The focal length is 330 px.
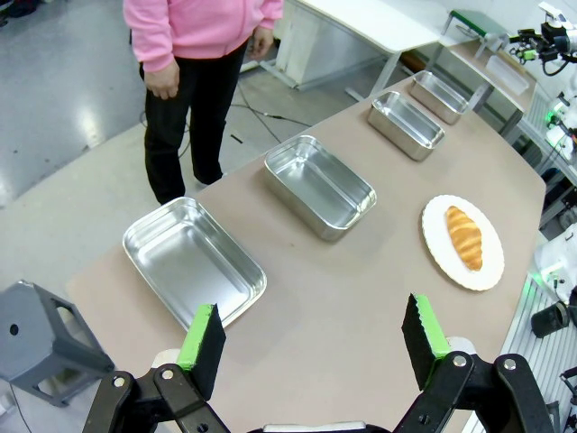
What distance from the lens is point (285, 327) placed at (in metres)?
0.448

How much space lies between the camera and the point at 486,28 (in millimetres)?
1444

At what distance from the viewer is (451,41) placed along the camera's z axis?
1.398 m

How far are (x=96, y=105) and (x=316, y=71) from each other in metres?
1.589

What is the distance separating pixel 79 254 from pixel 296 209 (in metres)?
1.256

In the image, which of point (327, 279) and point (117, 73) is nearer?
point (327, 279)

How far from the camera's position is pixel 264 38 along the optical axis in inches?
36.81

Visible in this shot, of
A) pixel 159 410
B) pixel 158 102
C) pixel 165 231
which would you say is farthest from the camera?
pixel 158 102

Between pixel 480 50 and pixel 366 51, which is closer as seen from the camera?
pixel 480 50

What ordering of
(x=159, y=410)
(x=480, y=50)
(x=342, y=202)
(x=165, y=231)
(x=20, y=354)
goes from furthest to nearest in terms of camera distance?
(x=480, y=50)
(x=20, y=354)
(x=342, y=202)
(x=165, y=231)
(x=159, y=410)

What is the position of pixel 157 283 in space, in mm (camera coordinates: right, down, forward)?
(-185, 88, 432)

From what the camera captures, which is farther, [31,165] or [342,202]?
[31,165]

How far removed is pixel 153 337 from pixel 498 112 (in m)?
3.554

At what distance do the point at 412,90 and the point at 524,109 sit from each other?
901 mm

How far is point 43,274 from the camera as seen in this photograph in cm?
119.9

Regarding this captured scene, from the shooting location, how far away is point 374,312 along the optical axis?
0.494m

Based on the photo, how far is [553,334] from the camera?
0.736 meters

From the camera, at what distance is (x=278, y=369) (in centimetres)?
41.3

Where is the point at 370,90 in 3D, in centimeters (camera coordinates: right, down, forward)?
(68.1, -108.9, 252.6)

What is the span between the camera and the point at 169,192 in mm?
1373

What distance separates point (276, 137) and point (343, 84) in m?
0.941

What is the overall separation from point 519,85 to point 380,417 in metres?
1.792

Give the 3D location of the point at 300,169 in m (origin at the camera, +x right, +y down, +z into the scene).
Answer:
(0.023, -0.097, 0.605)
